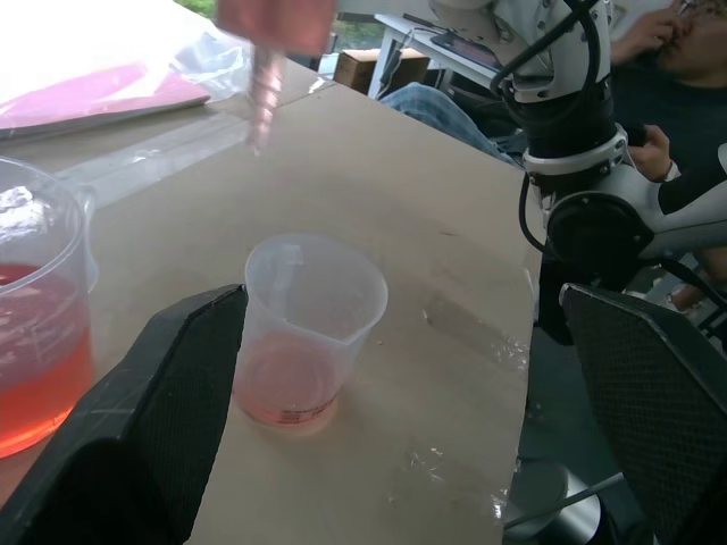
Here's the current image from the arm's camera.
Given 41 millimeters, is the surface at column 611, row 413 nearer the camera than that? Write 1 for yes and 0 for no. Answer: 0
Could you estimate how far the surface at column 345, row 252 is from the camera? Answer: 259 millimeters
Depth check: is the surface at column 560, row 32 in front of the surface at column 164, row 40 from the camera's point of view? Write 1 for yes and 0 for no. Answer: 1
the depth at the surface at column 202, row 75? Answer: 527 millimeters
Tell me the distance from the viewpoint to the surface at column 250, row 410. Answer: 254 millimeters
